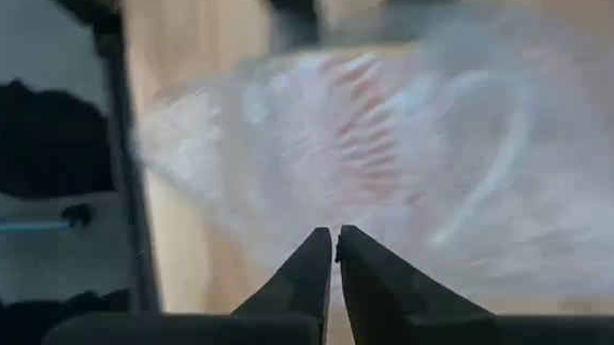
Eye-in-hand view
Input: Quick one: depth of the point at (x=275, y=40)?
Output: around 233 mm
Input: In this image, is the bubble wrap at (x=386, y=145) over 400 mm away from the camera?
Output: no
Input: Give me the range from the camera to the point at (x=609, y=59).
Output: around 208 mm
Input: So how far away from us is the point at (x=273, y=230) in this picture?
Output: around 204 mm
